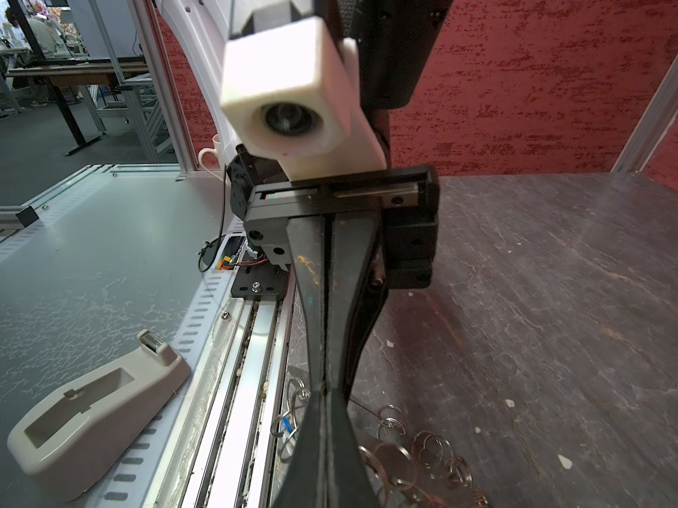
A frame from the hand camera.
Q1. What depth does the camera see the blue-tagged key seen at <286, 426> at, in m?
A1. The blue-tagged key seen at <286, 426> sits 0.257 meters from the camera.

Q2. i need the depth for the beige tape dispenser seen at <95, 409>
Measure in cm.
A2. Relative to the camera, the beige tape dispenser seen at <95, 409> sits at a depth of 21.2 centimeters.

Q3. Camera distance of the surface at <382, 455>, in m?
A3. The z-distance from the camera to the surface at <382, 455> is 0.241 meters.

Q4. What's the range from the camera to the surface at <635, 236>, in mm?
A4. From where the picture was taken, the surface at <635, 236> is about 476 millimeters away.

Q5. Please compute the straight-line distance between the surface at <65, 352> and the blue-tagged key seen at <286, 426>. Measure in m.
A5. The straight-line distance between the surface at <65, 352> and the blue-tagged key seen at <286, 426> is 0.263 meters.

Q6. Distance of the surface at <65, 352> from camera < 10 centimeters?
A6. no

